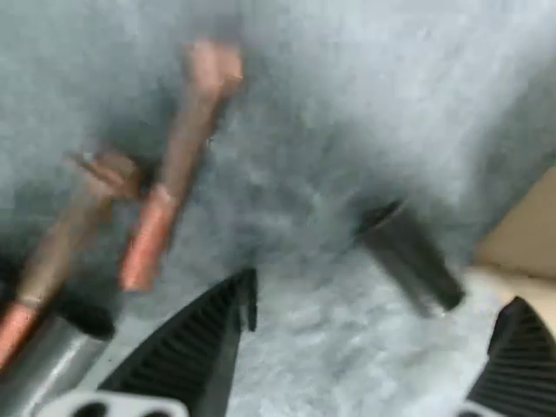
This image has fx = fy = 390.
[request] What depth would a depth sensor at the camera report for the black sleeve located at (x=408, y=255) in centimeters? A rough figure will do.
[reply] around 12 centimeters
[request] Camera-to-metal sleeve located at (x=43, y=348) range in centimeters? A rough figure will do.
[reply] around 10 centimeters
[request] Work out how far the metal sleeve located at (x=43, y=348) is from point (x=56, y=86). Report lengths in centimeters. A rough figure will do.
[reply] around 7 centimeters
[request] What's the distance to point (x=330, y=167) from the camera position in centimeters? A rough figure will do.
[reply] around 13 centimeters
